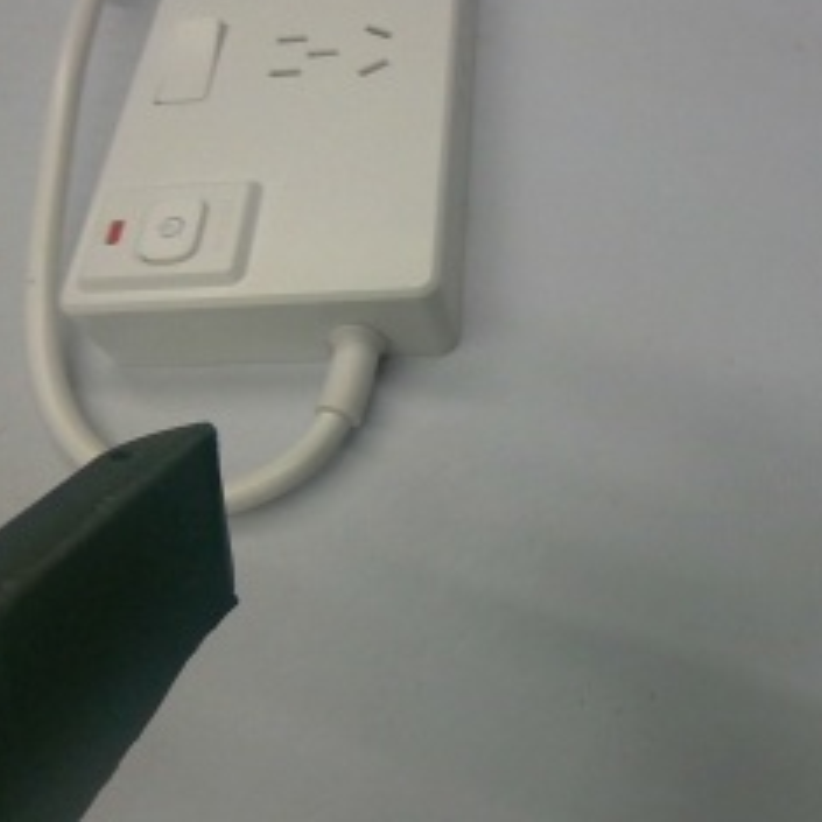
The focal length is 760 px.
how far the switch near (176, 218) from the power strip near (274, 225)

0.023 m

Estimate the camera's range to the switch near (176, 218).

0.173 m

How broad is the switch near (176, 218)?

0.014 m

